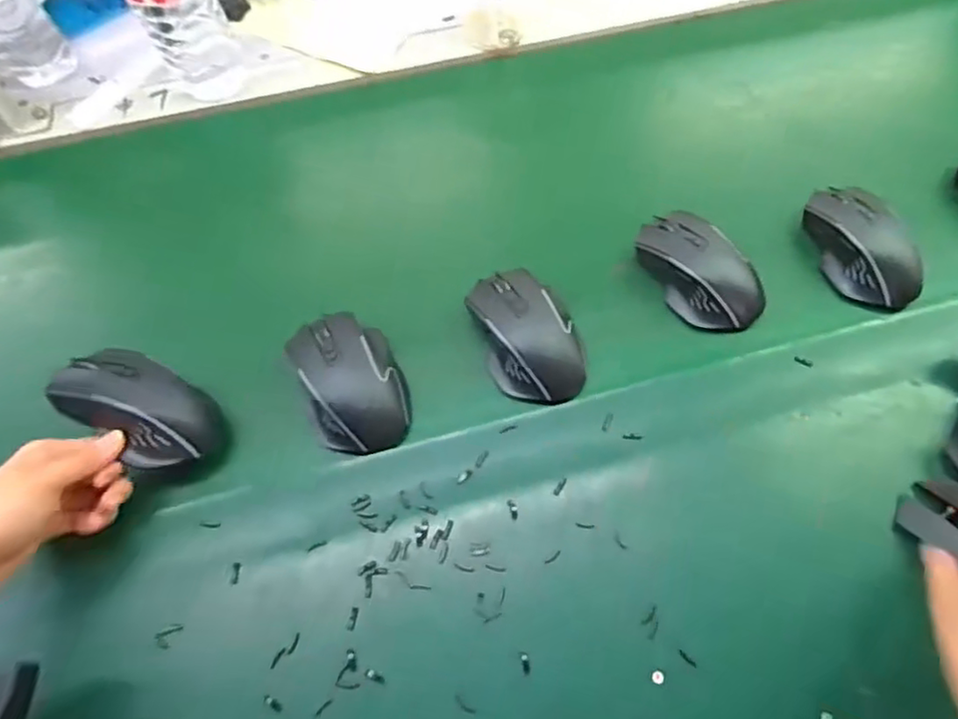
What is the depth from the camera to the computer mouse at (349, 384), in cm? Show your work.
Edges: (324, 315), (383, 451)
Real size parallel to the image plane ≈ 11.0 cm
Size in pixels = √((383 − 324)² + (451 − 315)²) = 148 px
Focal length ≈ 650 px
Depth = focal length × real size / size in pixels = 650 × 11.0 / 148 = 48.3 cm
